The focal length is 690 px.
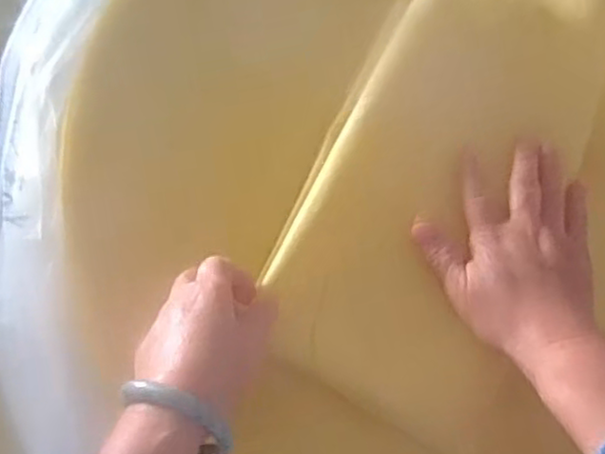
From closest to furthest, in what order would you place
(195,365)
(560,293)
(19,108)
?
(195,365)
(560,293)
(19,108)

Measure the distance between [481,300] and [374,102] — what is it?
15.3 centimetres

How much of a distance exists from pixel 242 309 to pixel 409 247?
0.117 meters

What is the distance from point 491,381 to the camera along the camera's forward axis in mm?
444

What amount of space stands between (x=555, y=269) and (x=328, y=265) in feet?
0.454

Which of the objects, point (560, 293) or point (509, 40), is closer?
point (560, 293)

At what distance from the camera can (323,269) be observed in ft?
1.492

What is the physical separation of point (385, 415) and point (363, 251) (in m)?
0.106

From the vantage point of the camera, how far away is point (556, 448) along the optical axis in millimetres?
436

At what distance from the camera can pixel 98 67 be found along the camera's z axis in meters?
0.531

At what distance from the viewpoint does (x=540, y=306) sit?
42.0 cm

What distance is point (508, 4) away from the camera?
1.720 feet

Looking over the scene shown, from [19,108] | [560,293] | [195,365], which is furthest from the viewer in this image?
[19,108]

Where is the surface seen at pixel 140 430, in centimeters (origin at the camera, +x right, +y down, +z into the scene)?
(-8.2, 10.3, 34.2)

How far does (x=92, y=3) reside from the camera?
0.542 meters

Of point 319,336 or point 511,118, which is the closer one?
point 319,336

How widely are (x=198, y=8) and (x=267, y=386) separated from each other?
34.1 centimetres

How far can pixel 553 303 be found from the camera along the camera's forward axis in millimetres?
421

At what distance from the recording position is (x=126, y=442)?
33.9cm

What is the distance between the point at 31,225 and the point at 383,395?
0.263 meters

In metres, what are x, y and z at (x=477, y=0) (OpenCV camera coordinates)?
(0.125, -0.163, 0.520)

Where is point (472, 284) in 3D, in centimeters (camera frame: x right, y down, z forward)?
(10.4, 3.6, 44.2)
